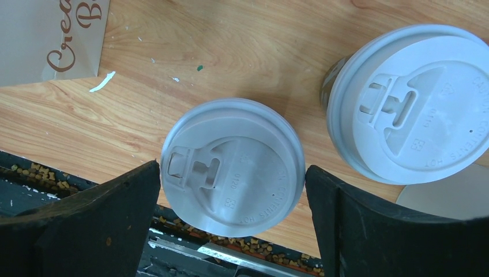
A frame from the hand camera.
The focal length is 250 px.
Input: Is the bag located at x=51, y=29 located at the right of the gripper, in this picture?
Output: no
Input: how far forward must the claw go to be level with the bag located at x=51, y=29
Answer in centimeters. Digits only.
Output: 7.5
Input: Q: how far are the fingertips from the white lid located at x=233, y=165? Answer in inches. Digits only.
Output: 0.3
